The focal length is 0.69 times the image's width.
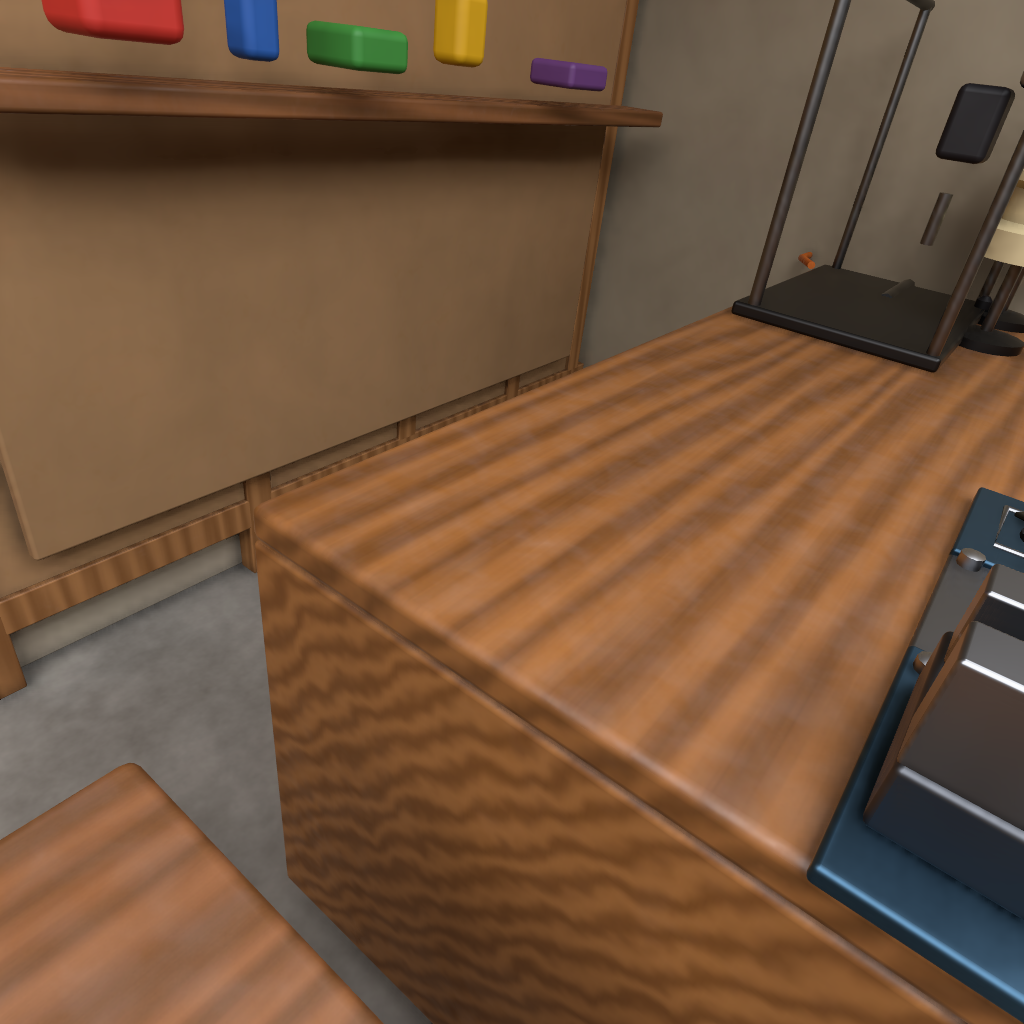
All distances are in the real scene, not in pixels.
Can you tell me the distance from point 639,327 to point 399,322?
106.1 cm

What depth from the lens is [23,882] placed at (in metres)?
0.439

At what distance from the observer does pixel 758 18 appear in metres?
1.978

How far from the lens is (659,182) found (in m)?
2.313

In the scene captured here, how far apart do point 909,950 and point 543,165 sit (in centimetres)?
200.1

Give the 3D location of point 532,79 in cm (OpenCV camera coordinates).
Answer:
(4.6, -97.0, 160.6)

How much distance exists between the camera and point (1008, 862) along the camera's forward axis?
41.7cm

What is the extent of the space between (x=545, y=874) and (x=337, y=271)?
133.8 cm

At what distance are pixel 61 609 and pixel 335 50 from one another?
115.7 centimetres

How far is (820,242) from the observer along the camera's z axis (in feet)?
6.854

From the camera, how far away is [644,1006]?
0.631 m

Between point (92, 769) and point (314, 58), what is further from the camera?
point (92, 769)

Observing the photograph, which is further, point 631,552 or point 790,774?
point 631,552

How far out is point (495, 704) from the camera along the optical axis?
0.608 meters

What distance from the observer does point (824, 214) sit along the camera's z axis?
6.746 feet

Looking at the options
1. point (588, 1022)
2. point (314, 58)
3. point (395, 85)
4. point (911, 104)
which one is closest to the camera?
point (588, 1022)

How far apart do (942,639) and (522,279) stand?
1799mm

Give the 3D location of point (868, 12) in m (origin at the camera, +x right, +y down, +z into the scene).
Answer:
(0.909, -1.274, 1.826)

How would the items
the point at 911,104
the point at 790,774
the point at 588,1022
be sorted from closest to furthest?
1. the point at 790,774
2. the point at 588,1022
3. the point at 911,104

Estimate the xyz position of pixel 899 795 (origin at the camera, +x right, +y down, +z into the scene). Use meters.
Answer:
(0.241, 0.176, 0.445)

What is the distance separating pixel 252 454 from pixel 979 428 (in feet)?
4.619

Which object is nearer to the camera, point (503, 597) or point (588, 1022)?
point (503, 597)

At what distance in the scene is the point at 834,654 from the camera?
2.104 feet
